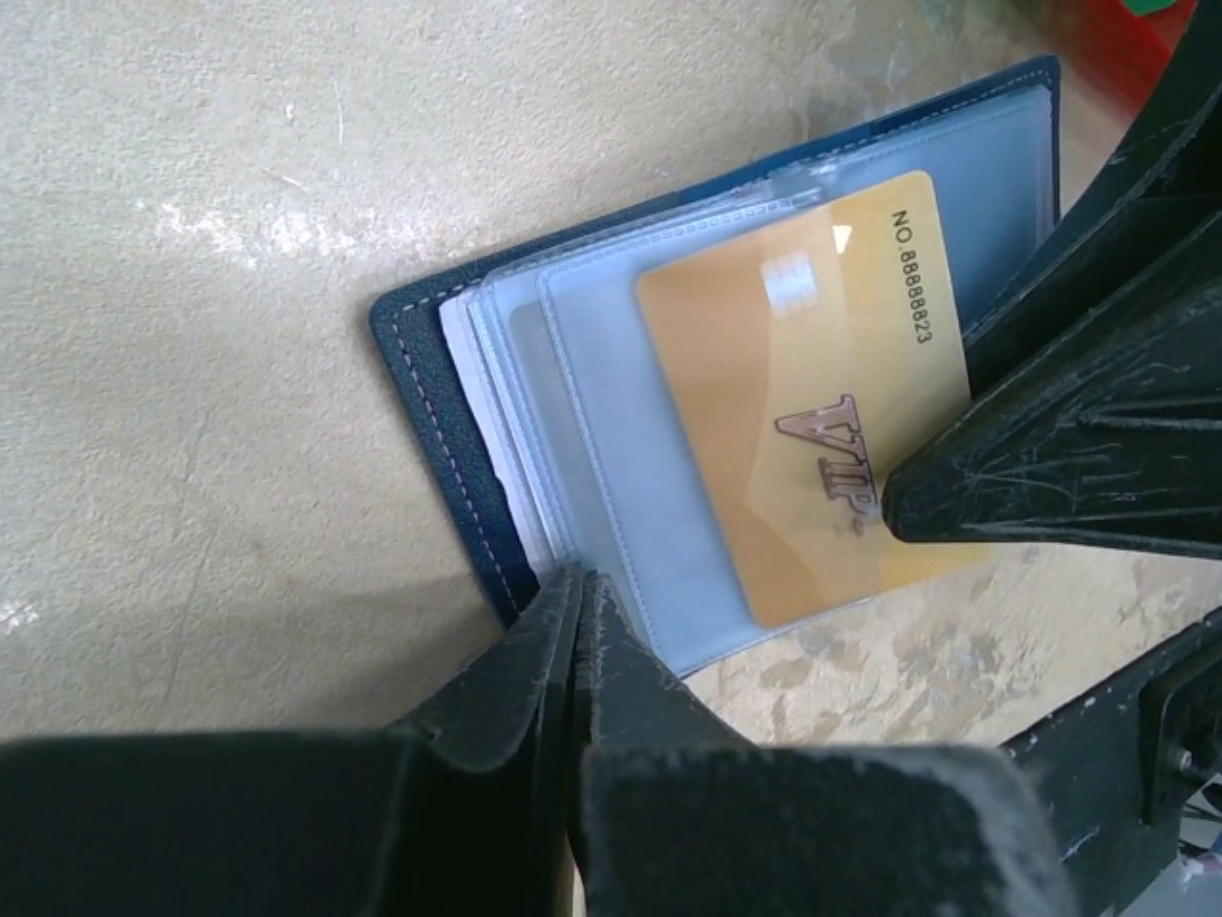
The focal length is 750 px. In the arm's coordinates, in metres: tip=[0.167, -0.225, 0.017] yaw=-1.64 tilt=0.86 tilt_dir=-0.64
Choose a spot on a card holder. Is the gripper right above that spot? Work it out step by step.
Card holder: at (986, 148)
Going straight down, the gripper lands at: (563, 577)
Error right in the image ≈ 0.072 m
Error up in the image ≈ 0.086 m
Image right, in the arm's axes = (cos(yaw), sin(yaw)) = (cos(-1.64), sin(-1.64)) = (-0.069, -0.998)
Image up, in the arm's axes = (-sin(yaw), cos(yaw)) = (0.998, -0.069)
Move = error right × image right + error up × image up = 0.072 × (-0.069, -0.998) + 0.086 × (0.998, -0.069) = (0.081, -0.078) m
New position = tip + move = (0.167, -0.225) + (0.081, -0.078) = (0.248, -0.303) m
Length of the move = √(0.081² + (-0.078)²) = 0.112 m
Lined up (within 0.02 m)? 0.112 ≥ 0.02, so no
